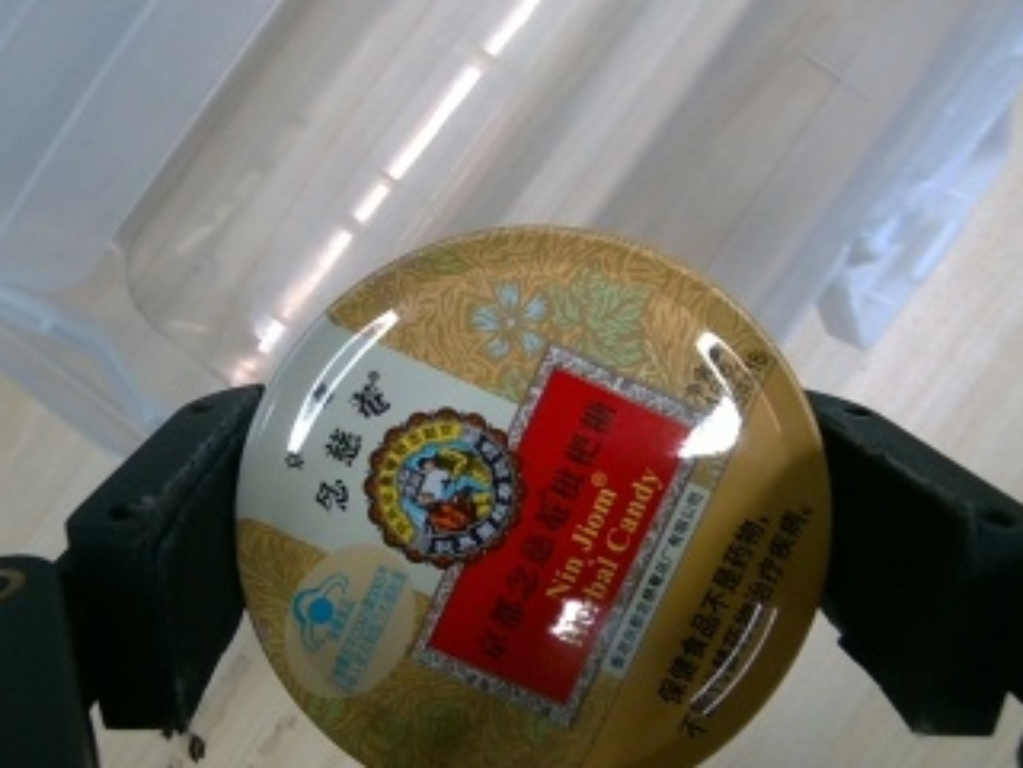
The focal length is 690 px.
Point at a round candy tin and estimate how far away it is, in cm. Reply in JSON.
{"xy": [535, 500], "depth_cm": 7.8}
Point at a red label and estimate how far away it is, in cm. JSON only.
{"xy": [535, 593], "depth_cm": 7.9}
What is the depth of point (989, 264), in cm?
23.6
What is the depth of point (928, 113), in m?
0.143
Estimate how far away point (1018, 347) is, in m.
0.235
